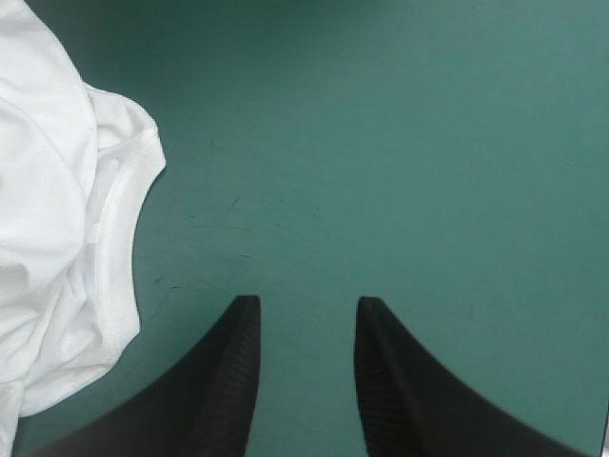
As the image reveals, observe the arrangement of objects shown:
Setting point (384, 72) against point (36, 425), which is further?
point (384, 72)

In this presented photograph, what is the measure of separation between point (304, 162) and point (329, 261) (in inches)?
3.39

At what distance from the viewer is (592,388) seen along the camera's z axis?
0.403 metres

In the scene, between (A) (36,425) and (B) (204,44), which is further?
(B) (204,44)

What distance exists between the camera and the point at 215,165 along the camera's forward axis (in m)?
0.380

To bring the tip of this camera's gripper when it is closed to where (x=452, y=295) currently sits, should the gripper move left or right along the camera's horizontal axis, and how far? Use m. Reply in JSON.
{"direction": "right", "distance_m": 0.124}

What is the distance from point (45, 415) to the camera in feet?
1.035

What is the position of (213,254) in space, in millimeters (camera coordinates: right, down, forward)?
(-70, 37, 364)

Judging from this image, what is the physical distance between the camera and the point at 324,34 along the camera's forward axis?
0.431 m

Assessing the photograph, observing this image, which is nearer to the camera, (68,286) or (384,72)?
(68,286)

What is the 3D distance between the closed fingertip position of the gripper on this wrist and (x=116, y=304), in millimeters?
254

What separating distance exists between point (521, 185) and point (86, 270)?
37.5 centimetres

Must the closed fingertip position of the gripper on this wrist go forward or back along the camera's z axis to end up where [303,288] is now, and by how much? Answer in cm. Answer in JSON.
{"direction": "forward", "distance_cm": 25.0}

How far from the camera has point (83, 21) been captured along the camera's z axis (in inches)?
15.09

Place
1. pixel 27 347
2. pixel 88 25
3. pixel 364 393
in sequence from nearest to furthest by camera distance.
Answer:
pixel 364 393, pixel 27 347, pixel 88 25

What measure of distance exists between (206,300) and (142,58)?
0.204 meters

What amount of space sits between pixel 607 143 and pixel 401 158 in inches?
8.70

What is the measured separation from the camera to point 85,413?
0.321 m

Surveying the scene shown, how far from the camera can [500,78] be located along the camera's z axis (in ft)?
1.514

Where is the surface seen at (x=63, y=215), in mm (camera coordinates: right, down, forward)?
(-158, 6, 311)

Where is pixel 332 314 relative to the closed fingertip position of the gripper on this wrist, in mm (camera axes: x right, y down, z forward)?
(22, 54, 250)

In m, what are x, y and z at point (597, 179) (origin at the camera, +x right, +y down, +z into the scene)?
(0.282, -0.026, 0.457)

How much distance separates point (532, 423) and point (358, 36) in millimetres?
364

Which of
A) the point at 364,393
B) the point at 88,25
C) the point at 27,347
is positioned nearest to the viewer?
the point at 364,393

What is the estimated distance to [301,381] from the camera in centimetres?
35.6

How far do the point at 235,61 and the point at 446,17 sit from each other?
0.217 meters

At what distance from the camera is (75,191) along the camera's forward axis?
1.051ft
